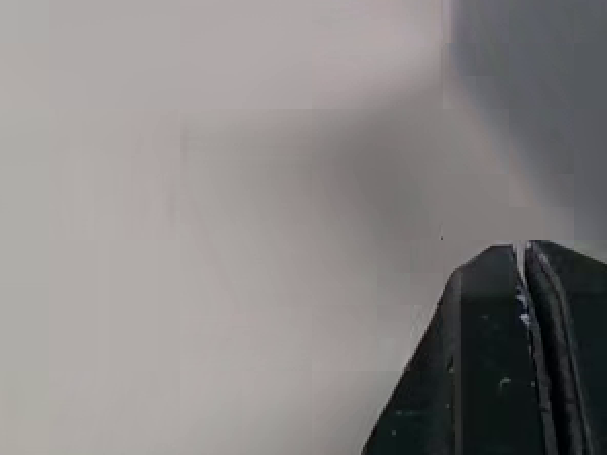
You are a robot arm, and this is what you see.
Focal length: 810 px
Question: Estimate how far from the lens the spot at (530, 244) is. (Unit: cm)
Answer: 8.3 centimeters.

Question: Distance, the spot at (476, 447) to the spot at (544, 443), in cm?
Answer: 0.5 centimeters.

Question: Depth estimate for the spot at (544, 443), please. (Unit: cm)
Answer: 6.1 centimeters.

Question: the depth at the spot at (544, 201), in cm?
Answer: 13.6 centimeters.

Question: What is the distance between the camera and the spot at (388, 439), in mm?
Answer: 64 millimeters.

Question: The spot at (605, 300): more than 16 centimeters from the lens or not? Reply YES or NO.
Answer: NO.

